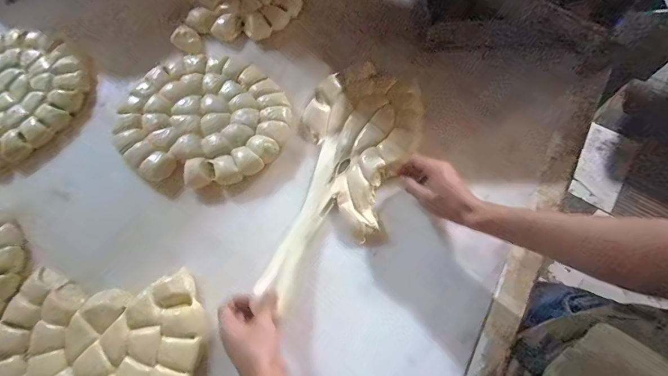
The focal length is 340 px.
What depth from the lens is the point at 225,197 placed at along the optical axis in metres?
0.536

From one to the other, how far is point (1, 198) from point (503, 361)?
781mm

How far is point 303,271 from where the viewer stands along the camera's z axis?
48.3 centimetres

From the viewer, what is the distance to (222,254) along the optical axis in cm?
51.1

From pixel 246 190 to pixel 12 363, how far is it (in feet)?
1.231

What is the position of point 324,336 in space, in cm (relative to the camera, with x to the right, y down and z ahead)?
(-1.3, 20.1, 46.0)

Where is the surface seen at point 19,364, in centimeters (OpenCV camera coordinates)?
(-41.3, 23.2, 44.5)

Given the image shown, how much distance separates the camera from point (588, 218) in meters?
0.387

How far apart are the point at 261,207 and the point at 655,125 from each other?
7.128 ft

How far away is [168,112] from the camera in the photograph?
58.8 centimetres

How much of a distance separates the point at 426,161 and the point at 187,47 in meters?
0.503

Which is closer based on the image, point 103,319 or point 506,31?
point 103,319

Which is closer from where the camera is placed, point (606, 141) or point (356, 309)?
point (356, 309)

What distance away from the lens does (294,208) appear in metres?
0.543

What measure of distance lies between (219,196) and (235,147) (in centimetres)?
8.3

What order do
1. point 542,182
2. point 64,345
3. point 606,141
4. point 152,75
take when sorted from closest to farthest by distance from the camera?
point 64,345 < point 542,182 < point 152,75 < point 606,141

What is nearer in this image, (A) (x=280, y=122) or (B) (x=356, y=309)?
(B) (x=356, y=309)

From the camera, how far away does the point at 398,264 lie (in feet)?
1.655

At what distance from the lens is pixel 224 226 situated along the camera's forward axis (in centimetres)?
52.4

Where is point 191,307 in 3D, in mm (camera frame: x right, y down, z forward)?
(-197, 164, 467)

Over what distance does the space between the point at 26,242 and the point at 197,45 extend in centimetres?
43.3

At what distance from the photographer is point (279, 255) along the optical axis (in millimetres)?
482

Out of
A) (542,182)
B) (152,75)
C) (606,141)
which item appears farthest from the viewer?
(606,141)
